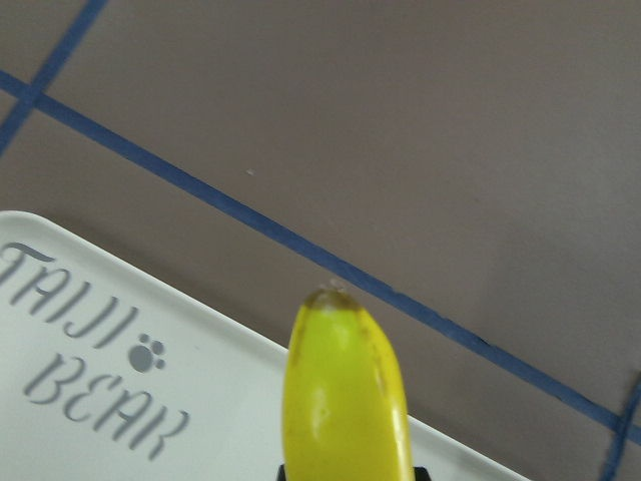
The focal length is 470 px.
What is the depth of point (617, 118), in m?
0.324
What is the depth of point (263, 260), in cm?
27.3
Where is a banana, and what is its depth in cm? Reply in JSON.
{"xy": [346, 430], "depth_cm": 12.6}
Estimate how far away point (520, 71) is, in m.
0.317
